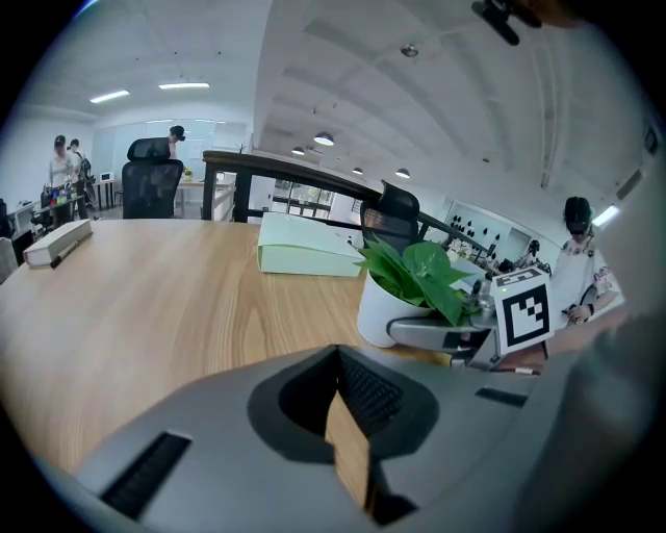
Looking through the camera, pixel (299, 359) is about 3.1 inches away.
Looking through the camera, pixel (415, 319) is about 6.1 inches away.
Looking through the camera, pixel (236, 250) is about 13.9 inches away.
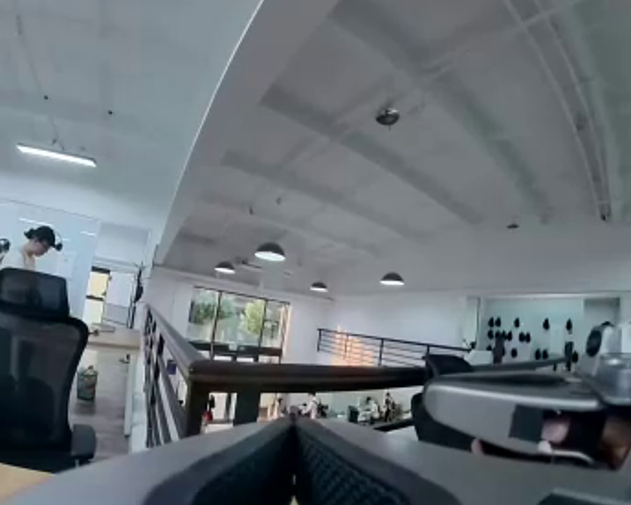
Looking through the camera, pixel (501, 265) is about 203.5 inches away.
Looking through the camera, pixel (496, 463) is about 2.4 inches away.
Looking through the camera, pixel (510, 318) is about 234.4 inches away.
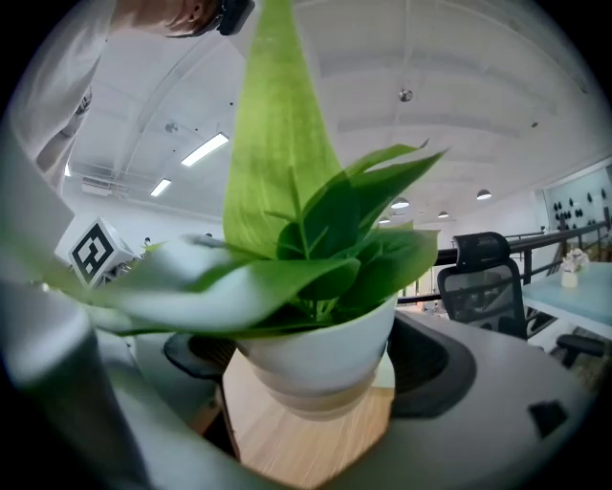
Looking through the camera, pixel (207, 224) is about 196.4 inches away.
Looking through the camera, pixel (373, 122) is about 93.2 inches away.
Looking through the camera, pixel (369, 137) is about 109.7 inches away.
